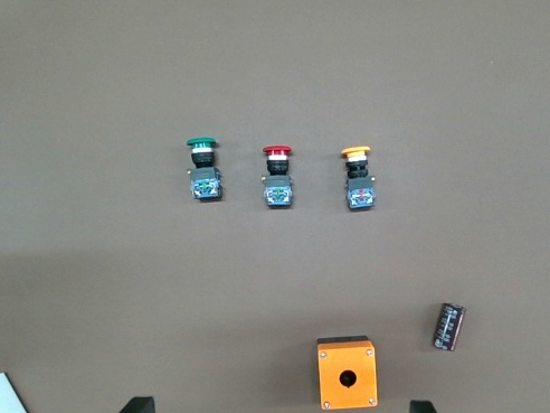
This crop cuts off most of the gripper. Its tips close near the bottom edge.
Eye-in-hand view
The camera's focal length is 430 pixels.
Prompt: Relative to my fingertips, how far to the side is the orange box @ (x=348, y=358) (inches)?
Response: Should be 2.2 in to the right.

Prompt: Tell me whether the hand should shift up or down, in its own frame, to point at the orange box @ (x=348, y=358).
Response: Shift down.

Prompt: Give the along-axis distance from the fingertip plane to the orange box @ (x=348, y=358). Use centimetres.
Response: About 37.4 cm along the axis.

